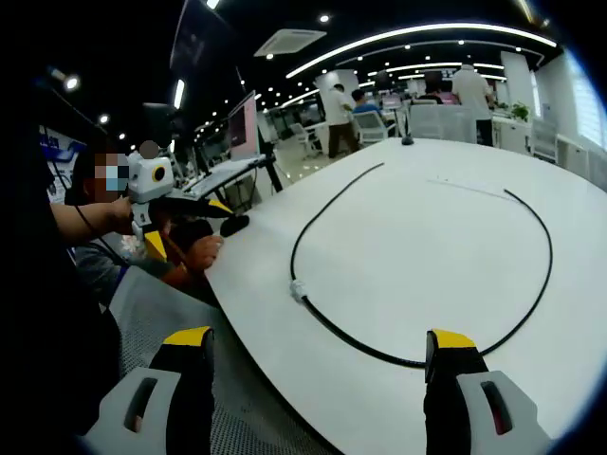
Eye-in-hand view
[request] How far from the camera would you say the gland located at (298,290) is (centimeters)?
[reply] 29.2 cm
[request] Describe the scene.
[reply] A gripper is held over a white table with a long black cable lying on it, which has a small pale fitting partway along. To the left, a person holds another gripper device, and their face is pixelated. Behind them is a bright office with desks, chairs and several people.
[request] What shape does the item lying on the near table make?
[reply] It bends into a wide, open U-like curve.
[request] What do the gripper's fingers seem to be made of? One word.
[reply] Plastic
